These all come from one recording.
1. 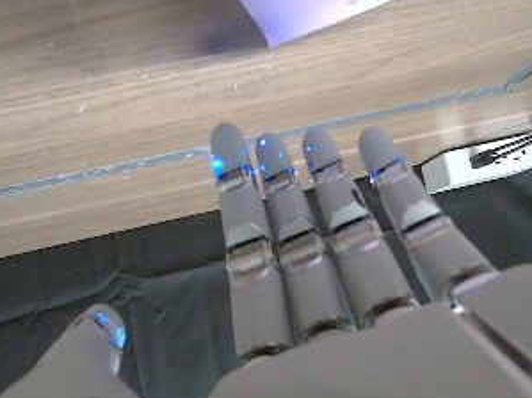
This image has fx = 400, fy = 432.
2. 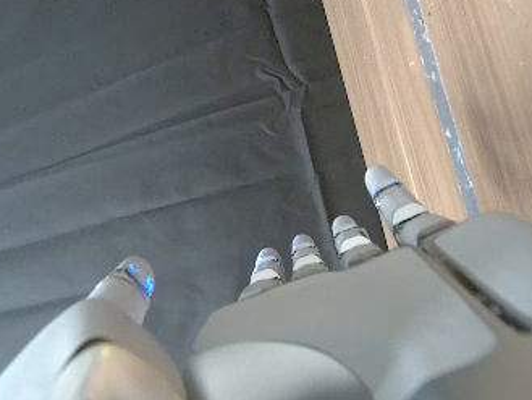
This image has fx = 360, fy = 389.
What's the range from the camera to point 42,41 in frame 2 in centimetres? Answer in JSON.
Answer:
{"result_cm": 56}
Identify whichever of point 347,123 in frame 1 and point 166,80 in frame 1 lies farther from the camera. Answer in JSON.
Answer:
{"result": "point 347,123 in frame 1"}
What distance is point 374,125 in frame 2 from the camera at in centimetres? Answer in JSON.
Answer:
{"result_cm": 41}
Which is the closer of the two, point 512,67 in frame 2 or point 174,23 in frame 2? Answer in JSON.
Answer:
{"result": "point 512,67 in frame 2"}
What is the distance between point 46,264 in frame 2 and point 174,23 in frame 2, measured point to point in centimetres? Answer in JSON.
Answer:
{"result_cm": 38}
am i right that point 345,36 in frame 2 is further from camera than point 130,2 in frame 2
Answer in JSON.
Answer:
{"result": false}
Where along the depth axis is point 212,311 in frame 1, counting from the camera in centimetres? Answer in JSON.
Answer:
{"result_cm": 54}
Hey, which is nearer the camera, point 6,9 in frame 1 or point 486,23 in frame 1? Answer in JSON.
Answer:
{"result": "point 6,9 in frame 1"}
